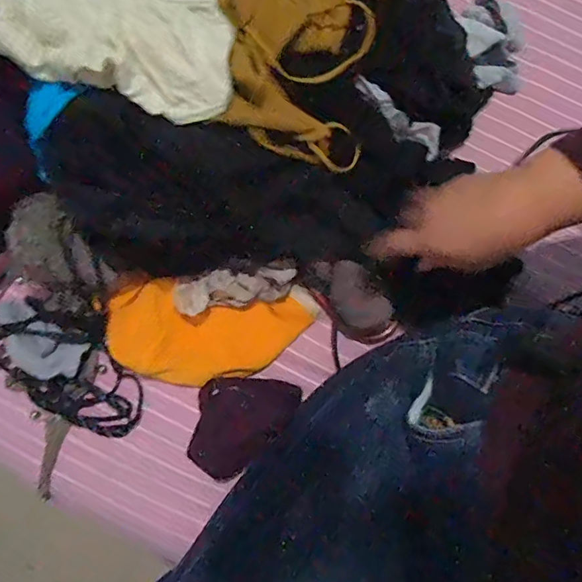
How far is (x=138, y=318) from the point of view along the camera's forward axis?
0.495m

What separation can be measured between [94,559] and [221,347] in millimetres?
799

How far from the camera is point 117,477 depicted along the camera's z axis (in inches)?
20.64

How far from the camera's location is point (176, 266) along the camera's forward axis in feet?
1.622

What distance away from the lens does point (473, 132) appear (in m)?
0.560

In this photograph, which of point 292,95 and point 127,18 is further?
point 292,95

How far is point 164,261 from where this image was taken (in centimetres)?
49.1

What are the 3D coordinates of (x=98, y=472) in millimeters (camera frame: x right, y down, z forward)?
(-202, 190, 524)

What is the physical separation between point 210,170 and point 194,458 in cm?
28.8

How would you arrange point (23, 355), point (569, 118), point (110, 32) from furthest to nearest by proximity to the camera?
point (569, 118), point (23, 355), point (110, 32)

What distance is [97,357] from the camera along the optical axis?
51.6 centimetres

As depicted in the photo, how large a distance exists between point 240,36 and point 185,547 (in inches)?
19.84

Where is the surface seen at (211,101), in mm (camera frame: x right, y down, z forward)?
(-59, -141, 353)

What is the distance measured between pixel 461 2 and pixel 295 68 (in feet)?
0.949

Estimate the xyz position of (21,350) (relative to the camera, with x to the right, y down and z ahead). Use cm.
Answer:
(-27.3, 6.0, 49.9)

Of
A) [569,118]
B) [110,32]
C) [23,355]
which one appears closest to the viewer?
[110,32]

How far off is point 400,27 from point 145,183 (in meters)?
0.322

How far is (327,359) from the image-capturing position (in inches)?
21.16

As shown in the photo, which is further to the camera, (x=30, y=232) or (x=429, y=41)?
(x=429, y=41)

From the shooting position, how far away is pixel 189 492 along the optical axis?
0.523 meters

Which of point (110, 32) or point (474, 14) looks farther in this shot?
point (474, 14)

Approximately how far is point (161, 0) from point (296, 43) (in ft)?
0.398

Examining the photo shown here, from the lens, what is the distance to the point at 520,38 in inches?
22.58
